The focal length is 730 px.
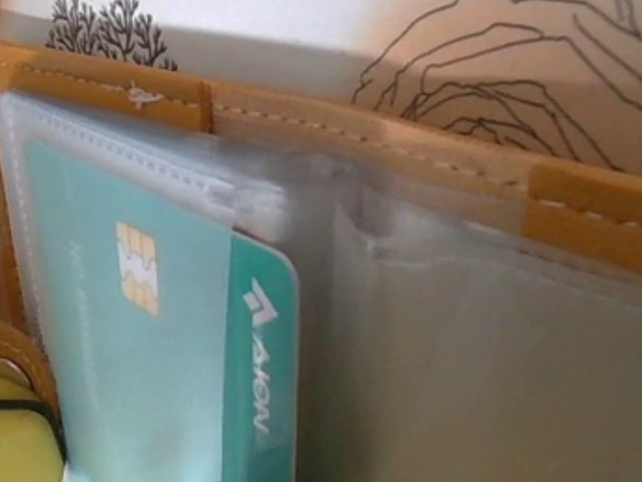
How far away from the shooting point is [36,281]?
0.112 m

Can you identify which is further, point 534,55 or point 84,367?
point 84,367

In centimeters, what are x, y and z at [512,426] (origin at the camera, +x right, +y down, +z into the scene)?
(1.7, 1.7, 6.8)

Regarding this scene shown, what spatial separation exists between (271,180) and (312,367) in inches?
0.87

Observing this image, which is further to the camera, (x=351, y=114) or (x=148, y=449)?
(x=148, y=449)

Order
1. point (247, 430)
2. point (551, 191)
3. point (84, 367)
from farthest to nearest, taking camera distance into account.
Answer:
point (84, 367), point (247, 430), point (551, 191)

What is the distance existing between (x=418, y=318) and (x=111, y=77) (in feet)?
0.184

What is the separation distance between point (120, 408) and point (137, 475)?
0.011 meters

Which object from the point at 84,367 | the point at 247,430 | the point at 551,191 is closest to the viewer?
the point at 551,191

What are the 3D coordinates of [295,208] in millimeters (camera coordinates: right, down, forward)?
(-3, -3, 71)

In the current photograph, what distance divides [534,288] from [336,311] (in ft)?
0.071

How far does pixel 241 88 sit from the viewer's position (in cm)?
8.5

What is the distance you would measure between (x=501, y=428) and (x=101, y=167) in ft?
0.182

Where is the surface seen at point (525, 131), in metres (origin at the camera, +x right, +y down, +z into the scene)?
(0.018, -0.010, 0.068)

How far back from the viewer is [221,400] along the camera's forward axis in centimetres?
8.4

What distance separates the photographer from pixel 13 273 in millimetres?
131

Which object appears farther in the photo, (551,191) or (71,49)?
(71,49)

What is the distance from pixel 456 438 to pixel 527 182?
2.6 cm

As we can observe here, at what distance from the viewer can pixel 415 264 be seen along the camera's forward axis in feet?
0.231

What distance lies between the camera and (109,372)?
10.2cm

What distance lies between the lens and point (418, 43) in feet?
0.236

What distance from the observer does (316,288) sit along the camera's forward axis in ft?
0.248

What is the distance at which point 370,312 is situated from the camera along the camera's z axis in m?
0.075
